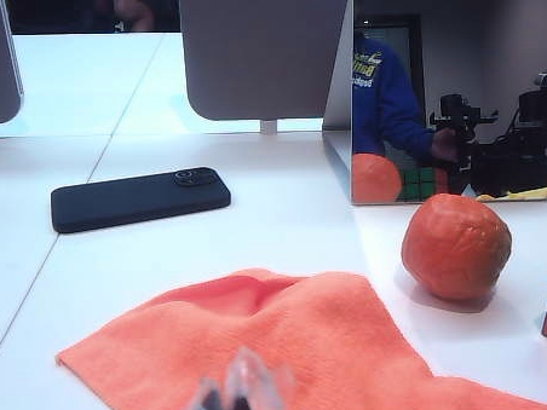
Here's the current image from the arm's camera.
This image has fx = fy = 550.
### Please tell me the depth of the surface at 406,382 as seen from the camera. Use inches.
approximately 11.3 in

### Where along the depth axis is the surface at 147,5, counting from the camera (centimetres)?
approximately 350.0 cm

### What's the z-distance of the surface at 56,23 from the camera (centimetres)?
approximately 312.6 cm

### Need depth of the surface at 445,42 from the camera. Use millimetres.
approximately 500 mm

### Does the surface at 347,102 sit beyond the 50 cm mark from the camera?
yes

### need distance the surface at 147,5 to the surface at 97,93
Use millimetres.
approximately 2898 mm

